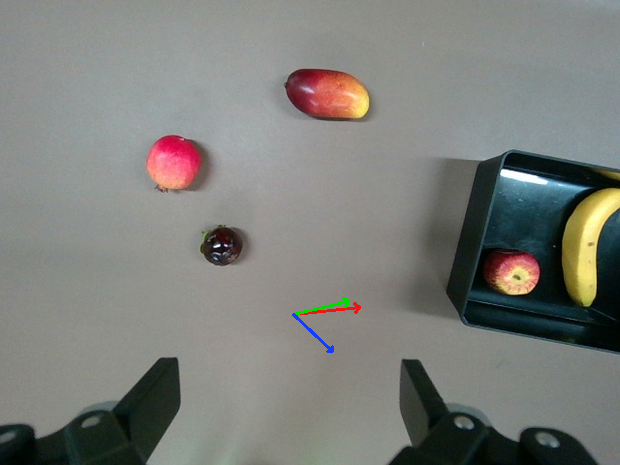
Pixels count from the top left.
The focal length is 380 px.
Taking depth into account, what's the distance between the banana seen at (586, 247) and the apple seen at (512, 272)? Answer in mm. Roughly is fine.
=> About 123 millimetres
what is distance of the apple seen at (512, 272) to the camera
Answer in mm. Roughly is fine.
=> About 537 millimetres
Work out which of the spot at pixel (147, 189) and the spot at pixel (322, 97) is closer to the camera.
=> The spot at pixel (322, 97)
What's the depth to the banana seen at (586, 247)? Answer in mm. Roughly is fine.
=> About 550 millimetres
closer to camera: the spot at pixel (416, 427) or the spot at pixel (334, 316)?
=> The spot at pixel (416, 427)
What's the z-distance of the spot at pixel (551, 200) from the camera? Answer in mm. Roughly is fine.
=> About 583 millimetres
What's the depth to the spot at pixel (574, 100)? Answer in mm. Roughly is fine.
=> About 555 millimetres
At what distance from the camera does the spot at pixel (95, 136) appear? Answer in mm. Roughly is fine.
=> About 595 millimetres
